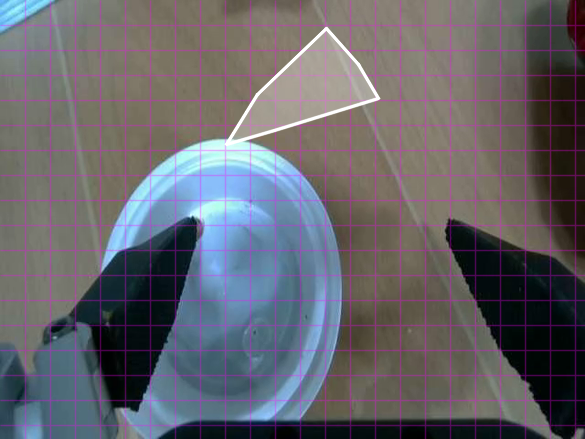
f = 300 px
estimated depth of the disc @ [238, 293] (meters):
0.14
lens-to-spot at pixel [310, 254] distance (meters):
0.12
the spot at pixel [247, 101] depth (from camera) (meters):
0.15
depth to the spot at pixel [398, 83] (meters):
0.15
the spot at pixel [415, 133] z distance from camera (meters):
0.15
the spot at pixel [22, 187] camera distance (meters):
0.14
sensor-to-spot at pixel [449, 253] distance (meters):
0.13
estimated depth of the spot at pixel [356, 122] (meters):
0.15
